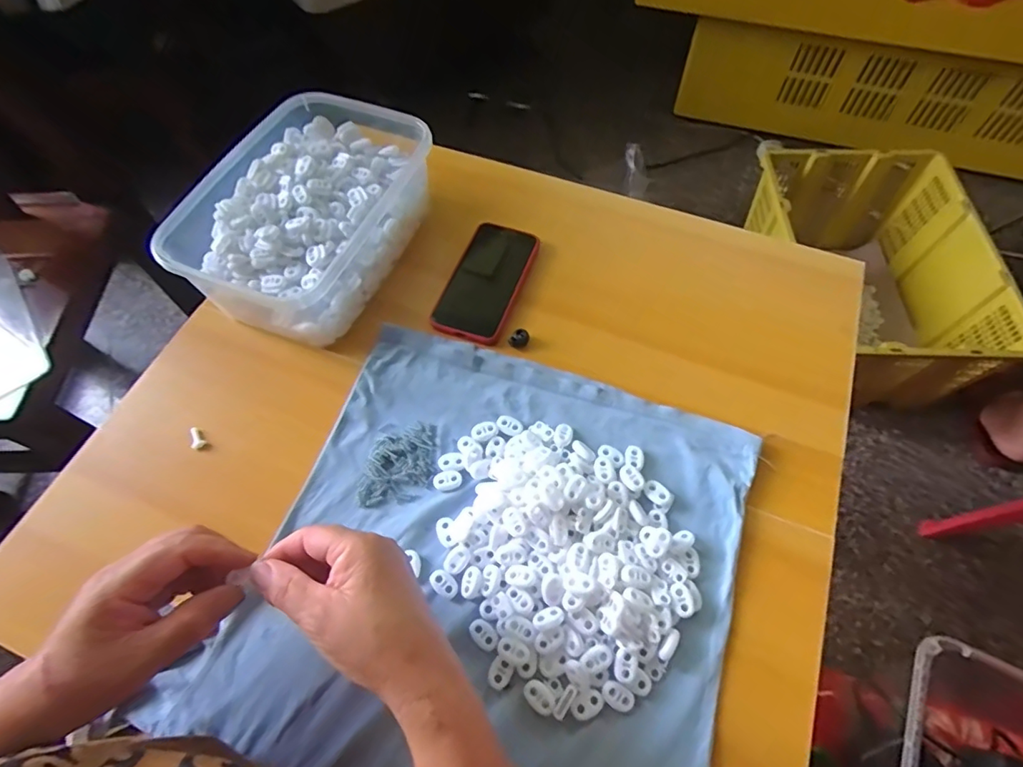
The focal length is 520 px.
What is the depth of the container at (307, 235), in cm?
51.2
